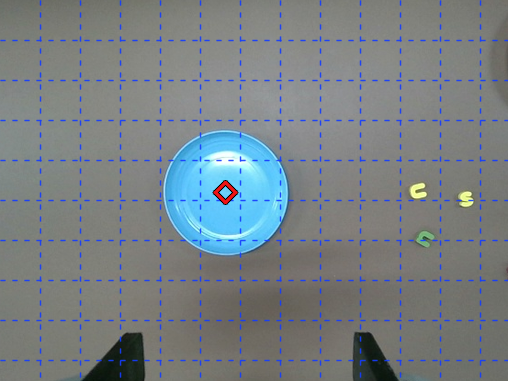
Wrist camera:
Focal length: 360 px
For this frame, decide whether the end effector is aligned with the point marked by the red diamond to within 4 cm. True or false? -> false
